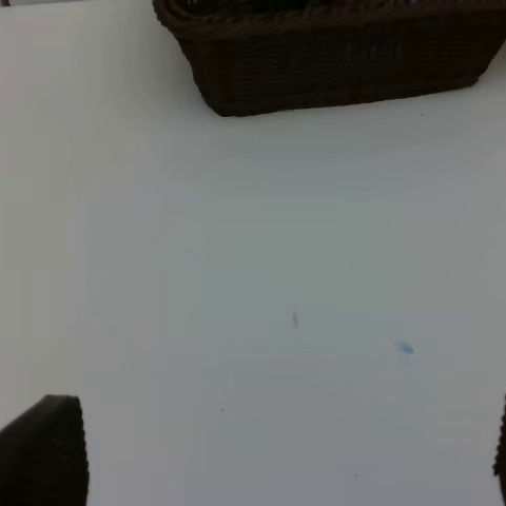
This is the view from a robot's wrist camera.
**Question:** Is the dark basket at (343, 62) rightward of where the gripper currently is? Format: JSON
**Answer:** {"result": true}

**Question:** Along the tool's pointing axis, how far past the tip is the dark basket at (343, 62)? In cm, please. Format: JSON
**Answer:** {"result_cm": 43.0}

